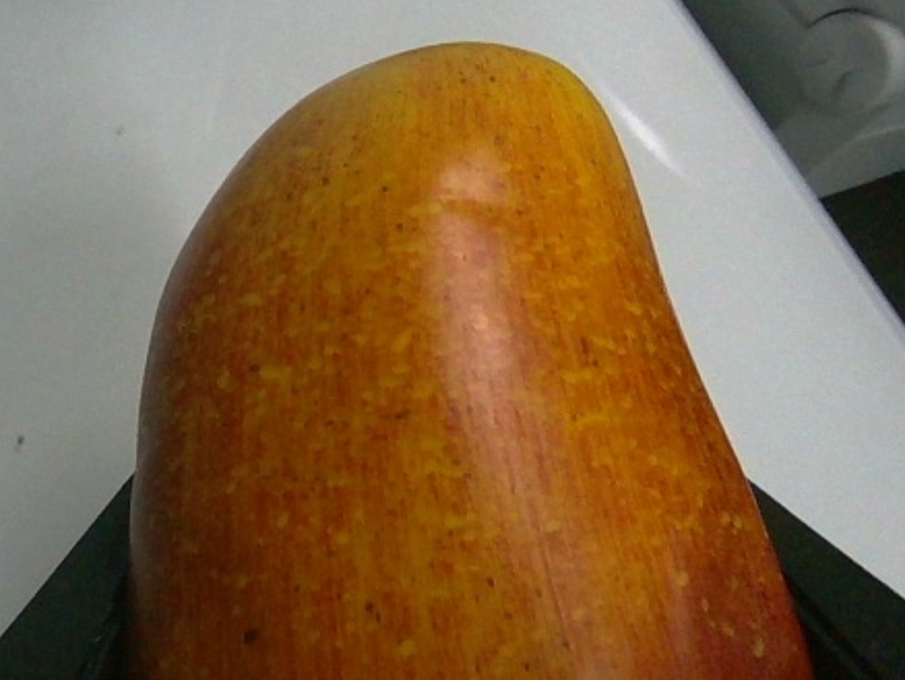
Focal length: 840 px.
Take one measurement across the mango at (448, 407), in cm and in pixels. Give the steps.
Real span ≈ 4.8 cm
Endpoints: (141, 407), (711, 407)
Span in pixels = 711 − 141 = 570 px
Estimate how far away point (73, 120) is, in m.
0.189
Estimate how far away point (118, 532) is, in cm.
7.9
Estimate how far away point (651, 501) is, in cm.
5.6
